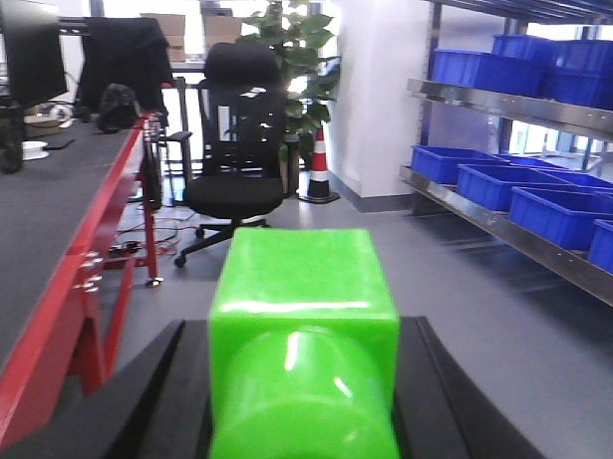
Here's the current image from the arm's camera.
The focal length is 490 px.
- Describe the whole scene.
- A bright green object is held close to the camera, in front of an indoor workspace with a grey floor. On the left is a dark-topped table with a red frame, and on the right blue bins sit on metal shelves. A black office chair, a leafy plant and a traffic cone stand further back.
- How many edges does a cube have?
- Twelve edges
- Compute the norm of the vector from the surface at (75, 454) to the metal shelf at (502, 103). [feet]
- Approx. 7.5 feet
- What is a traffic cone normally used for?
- It is used to warn people of a hazard or to mark off an area.
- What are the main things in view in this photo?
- Green object, office chair, blue bins, metal shelves, traffic cone, plant, red-framed table
